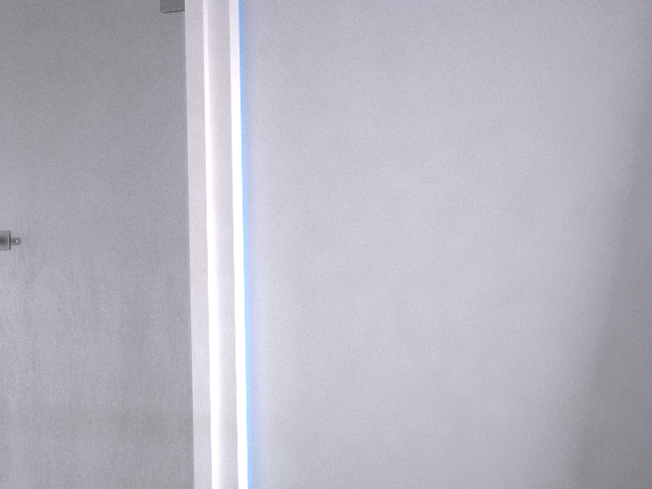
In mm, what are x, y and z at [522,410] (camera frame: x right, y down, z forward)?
(505, 429, 2251)

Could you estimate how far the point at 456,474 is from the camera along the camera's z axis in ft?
7.58

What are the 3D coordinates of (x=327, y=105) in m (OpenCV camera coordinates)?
(0.00, -0.39, 2.50)

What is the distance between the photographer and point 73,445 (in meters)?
2.64

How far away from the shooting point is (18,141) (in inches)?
108

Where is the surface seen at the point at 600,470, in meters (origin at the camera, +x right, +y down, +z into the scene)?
(0.68, 0.56, 2.17)

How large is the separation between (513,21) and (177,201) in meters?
1.04

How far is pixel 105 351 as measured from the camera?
8.56 feet

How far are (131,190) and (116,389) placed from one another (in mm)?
593

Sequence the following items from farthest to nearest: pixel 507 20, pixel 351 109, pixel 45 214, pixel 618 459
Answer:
pixel 45 214, pixel 351 109, pixel 507 20, pixel 618 459

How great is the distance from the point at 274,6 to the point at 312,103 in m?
0.31

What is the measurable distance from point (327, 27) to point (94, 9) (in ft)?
2.35

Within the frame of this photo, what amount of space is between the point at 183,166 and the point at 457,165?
0.78 meters

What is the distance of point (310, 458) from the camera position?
2.48 meters

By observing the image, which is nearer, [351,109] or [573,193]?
[573,193]

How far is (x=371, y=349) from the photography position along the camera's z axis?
2418mm

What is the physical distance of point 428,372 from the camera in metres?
2.35

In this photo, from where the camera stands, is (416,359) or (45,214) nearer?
(416,359)

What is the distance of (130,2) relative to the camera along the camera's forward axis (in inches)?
103

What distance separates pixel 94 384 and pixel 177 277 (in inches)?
16.8

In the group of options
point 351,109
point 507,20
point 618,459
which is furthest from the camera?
point 351,109

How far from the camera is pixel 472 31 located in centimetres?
234
